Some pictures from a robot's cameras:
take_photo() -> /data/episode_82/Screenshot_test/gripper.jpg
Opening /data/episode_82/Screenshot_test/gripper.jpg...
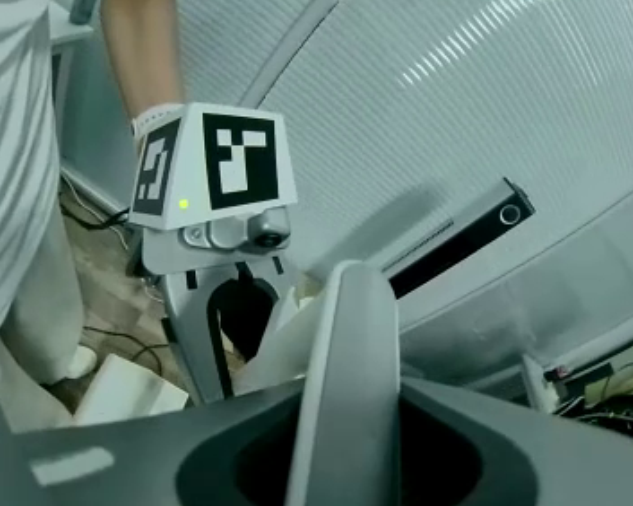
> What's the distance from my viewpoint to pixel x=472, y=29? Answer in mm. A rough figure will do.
520
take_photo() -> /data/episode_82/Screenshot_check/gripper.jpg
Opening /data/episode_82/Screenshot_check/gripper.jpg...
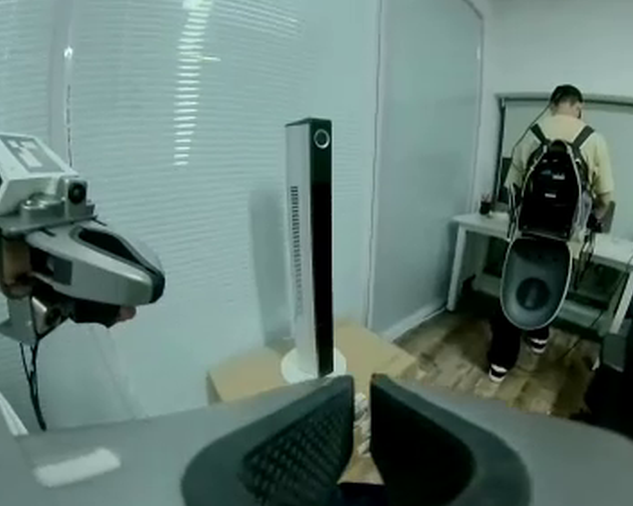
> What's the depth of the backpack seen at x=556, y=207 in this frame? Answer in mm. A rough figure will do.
906
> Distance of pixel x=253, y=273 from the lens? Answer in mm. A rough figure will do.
1044
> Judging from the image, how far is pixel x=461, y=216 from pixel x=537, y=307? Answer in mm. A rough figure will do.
1007
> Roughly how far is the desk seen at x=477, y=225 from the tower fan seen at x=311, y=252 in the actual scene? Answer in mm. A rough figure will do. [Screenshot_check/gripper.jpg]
1415
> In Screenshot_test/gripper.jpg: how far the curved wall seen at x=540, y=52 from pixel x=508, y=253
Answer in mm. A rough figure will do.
767
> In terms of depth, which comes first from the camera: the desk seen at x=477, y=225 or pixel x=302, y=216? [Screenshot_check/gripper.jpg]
pixel x=302, y=216
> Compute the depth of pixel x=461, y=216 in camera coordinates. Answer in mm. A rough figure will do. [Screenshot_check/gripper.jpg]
1868
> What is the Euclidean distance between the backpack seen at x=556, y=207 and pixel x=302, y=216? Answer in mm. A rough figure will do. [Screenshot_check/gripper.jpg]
1094
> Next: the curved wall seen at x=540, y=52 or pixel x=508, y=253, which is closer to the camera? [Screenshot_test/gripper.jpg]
curved wall seen at x=540, y=52
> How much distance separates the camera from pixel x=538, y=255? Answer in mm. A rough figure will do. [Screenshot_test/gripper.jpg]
927
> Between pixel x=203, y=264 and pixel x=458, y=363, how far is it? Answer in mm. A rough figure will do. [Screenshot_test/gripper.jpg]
1962
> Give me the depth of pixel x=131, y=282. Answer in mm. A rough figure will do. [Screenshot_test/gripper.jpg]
1113
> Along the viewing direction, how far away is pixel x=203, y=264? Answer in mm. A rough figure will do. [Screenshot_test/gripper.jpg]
167
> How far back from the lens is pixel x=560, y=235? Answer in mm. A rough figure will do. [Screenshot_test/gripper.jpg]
849
